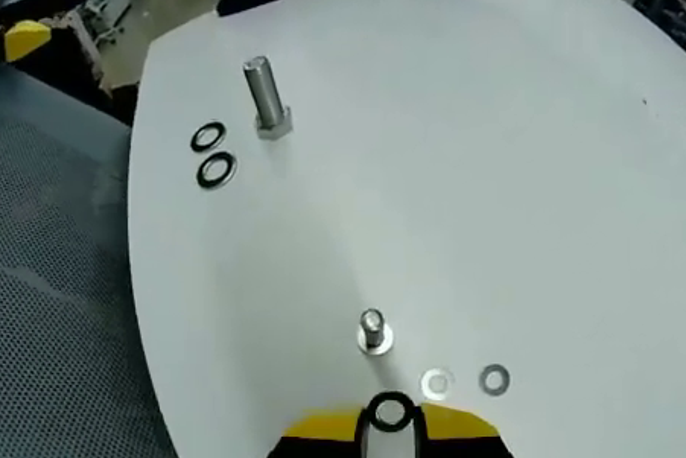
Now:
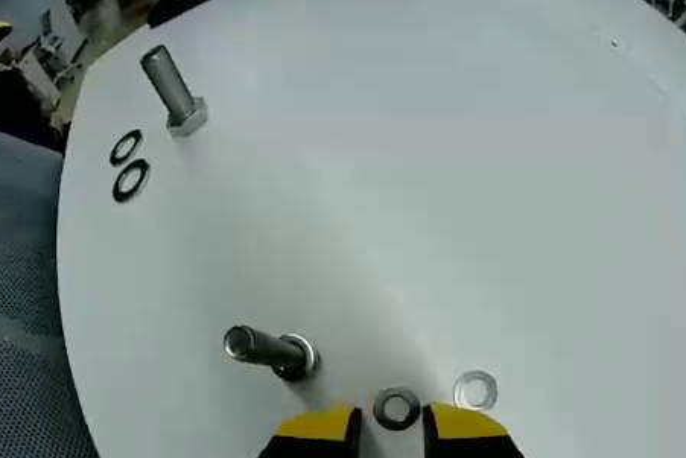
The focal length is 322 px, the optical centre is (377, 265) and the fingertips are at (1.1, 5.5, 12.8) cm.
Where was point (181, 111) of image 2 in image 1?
[272, 118]
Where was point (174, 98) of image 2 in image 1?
[267, 105]
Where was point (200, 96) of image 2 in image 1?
[287, 105]
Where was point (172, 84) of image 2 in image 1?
[268, 93]
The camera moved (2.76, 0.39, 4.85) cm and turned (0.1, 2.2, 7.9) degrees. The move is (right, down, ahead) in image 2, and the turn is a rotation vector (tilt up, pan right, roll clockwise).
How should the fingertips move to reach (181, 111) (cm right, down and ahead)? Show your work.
In image 1: (272, 118)
Lens distortion: too large to triangulate
Depth by eye ≈ 17.2 cm
Right of the camera ≈ -13.4 cm
Down from the camera ≈ -10.5 cm
From the fingertips = (right, down, depth) - fingertips = (-13.4, -10.5, 17.2) - (1.1, 5.5, 12.8) = (-14.5, -16.0, 4.4) cm
Between the fingers? no
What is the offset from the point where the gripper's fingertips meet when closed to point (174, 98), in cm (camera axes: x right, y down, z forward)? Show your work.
In image 1: (267, 105)
Lens distortion: too large to triangulate
Depth by eye ≈ 16.0 cm
Right of the camera ≈ -13.4 cm
Down from the camera ≈ -11.1 cm
From the fingertips = (right, down, depth) - fingertips = (-13.4, -11.1, 16.0) - (1.1, 5.5, 12.8) = (-14.5, -16.6, 3.2) cm
Between the fingers? no
